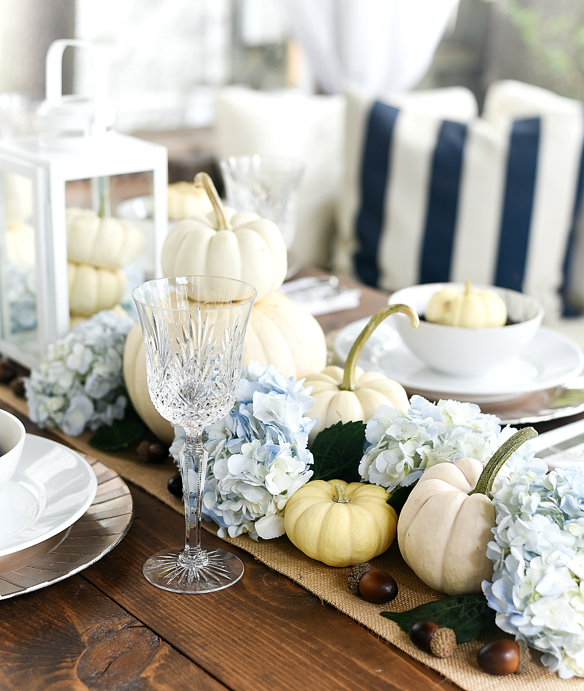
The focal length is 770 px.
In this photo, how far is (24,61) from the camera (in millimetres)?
2873

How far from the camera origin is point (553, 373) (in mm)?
1096

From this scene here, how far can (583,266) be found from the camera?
8.28 feet

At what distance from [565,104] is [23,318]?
220 cm

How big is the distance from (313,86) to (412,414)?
347cm

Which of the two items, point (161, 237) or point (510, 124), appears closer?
point (161, 237)

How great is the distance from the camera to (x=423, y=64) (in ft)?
10.2

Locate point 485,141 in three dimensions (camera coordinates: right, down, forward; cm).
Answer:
(60, -63, 239)

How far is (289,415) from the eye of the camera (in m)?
0.77

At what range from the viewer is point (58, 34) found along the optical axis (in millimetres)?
2959

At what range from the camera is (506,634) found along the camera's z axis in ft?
2.11

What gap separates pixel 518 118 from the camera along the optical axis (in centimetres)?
242

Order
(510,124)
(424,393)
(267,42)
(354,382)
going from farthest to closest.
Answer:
(267,42) → (510,124) → (424,393) → (354,382)

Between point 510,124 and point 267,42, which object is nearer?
point 510,124

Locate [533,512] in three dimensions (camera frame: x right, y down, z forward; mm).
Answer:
(196, 136, 623)

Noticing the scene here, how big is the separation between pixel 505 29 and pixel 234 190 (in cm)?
323

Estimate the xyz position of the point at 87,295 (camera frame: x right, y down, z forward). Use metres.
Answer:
(-0.30, -0.07, 1.12)

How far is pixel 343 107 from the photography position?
284cm

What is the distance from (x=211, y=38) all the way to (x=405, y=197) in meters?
1.52

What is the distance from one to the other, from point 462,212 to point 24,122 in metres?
1.41

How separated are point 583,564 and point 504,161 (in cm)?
197

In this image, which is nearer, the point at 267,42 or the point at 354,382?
the point at 354,382

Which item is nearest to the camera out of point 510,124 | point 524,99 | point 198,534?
point 198,534
